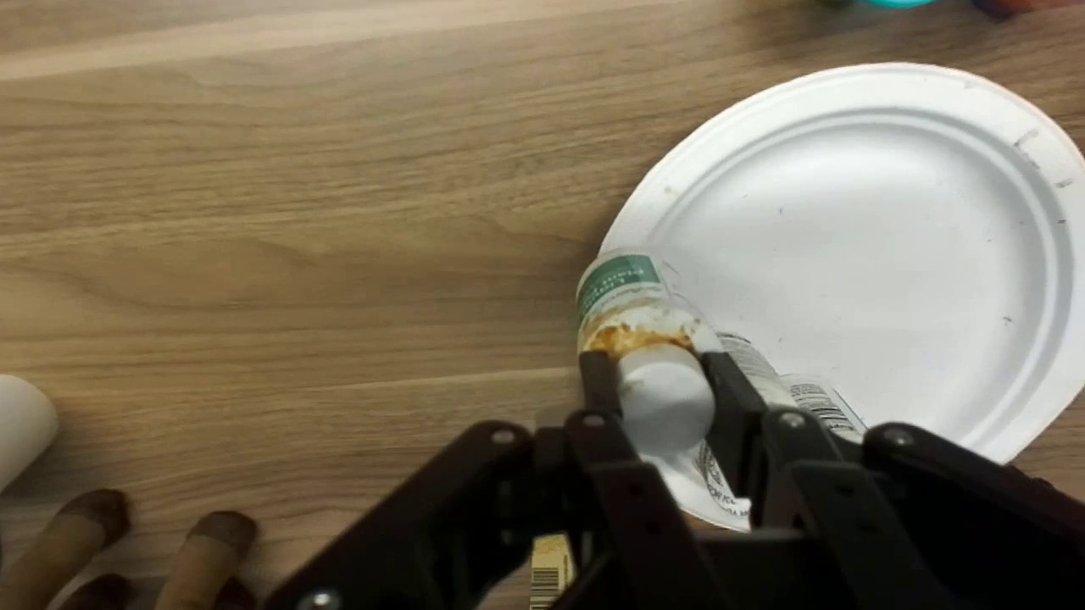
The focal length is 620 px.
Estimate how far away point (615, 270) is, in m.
0.21
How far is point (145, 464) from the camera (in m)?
0.32
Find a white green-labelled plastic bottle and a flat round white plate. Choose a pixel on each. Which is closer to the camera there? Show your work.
White green-labelled plastic bottle: pixel (633, 307), depth ~ 18.0 cm
Flat round white plate: pixel (881, 232), depth ~ 26.9 cm
Comparison: 18.0 < 26.9
Closer to the camera: white green-labelled plastic bottle
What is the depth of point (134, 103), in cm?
25.8
